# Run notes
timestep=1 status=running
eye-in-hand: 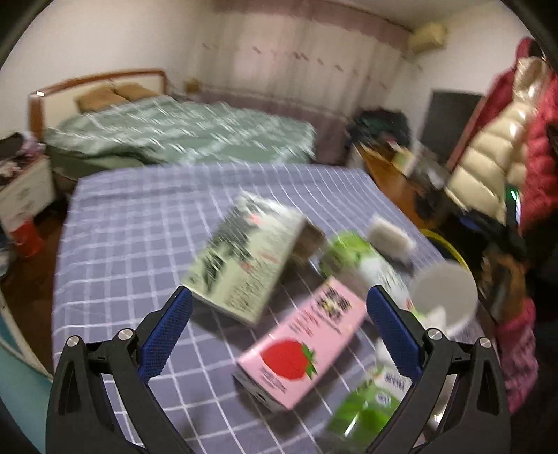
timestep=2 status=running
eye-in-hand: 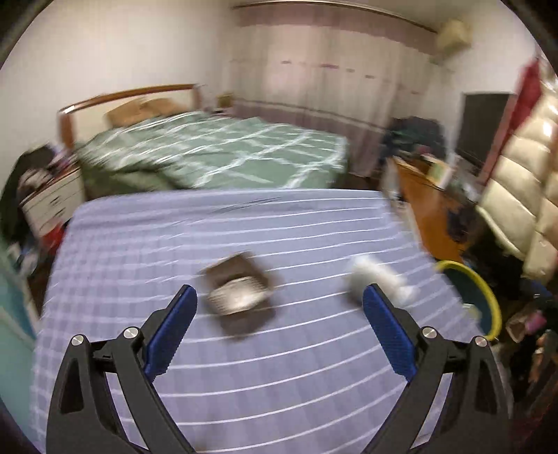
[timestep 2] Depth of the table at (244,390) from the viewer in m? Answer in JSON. {"answer_m": 0.149}
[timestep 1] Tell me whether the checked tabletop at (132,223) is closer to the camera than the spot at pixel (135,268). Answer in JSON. {"answer": false}
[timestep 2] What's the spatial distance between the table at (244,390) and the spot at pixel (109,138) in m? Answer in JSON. {"answer_m": 1.956}
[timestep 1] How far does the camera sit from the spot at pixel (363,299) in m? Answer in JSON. {"answer_m": 0.212}
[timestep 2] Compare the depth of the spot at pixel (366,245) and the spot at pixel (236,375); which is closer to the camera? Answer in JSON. {"answer": "spot at pixel (236,375)"}
